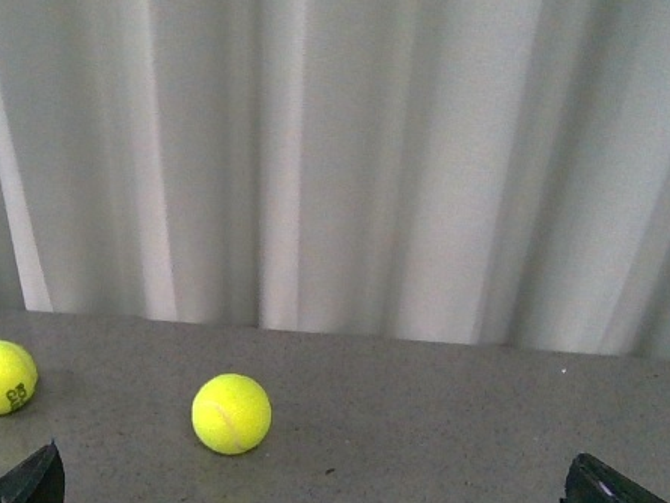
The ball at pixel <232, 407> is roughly 0.07 m across.
